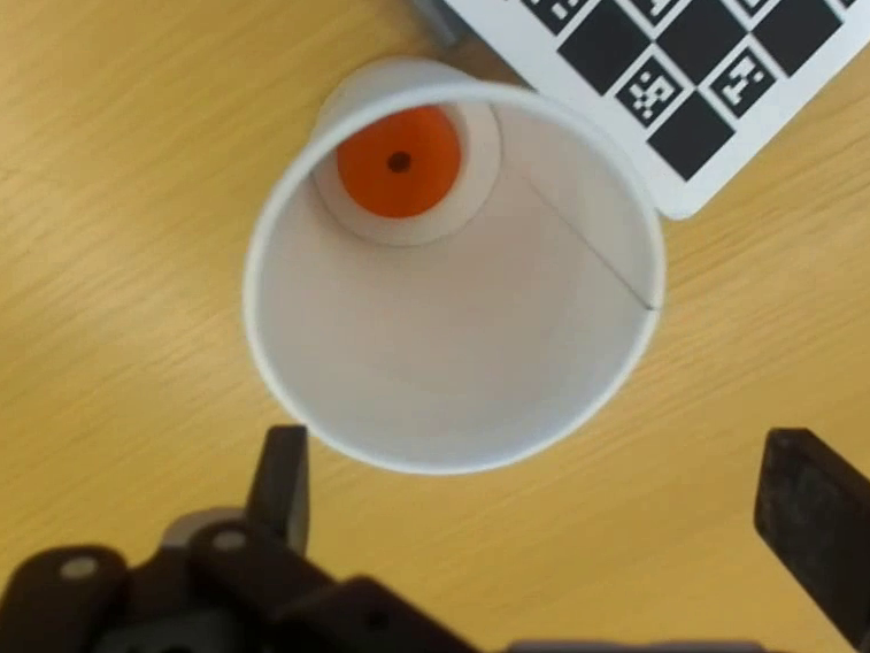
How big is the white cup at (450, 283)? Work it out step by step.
Real size ≈ 8.6 cm
Edges: (346, 454), (560, 103)
Size in pixels = sqrt((560 - 346)^2 + (454 - 103)^2) = 411 px
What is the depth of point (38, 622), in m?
0.10
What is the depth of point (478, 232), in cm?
26.8
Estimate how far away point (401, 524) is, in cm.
35.1
